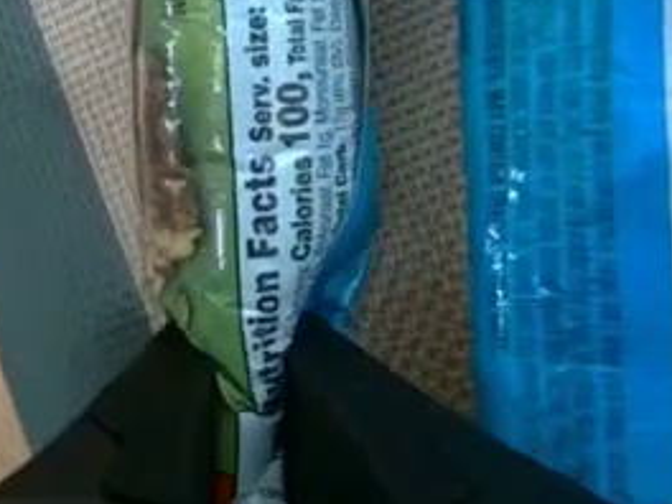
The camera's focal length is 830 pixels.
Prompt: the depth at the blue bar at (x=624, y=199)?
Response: 8.6 cm.

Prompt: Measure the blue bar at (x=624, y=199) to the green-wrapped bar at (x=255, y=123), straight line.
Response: 3.6 cm.

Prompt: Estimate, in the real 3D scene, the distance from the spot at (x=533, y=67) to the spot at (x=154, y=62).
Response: 3.9 cm.

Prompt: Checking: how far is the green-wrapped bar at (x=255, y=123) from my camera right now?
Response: 8.2 cm.

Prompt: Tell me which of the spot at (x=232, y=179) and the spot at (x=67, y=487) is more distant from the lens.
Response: The spot at (x=232, y=179).

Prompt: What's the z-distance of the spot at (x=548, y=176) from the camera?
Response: 8.8 cm.

